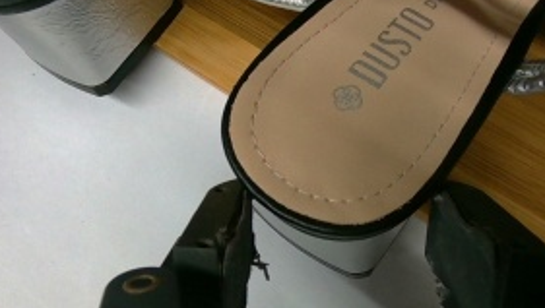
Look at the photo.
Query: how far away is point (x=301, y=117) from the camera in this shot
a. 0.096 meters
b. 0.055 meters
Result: a. 0.096 meters
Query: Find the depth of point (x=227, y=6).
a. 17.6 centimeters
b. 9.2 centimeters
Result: a. 17.6 centimeters
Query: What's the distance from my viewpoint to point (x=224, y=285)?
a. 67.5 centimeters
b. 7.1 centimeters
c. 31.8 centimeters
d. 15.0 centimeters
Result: b. 7.1 centimeters
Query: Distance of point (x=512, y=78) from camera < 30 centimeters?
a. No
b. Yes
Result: b. Yes
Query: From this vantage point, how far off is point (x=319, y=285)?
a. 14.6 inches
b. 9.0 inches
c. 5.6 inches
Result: c. 5.6 inches
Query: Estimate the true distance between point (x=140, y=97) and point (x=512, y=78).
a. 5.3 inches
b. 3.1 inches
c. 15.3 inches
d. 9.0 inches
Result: a. 5.3 inches
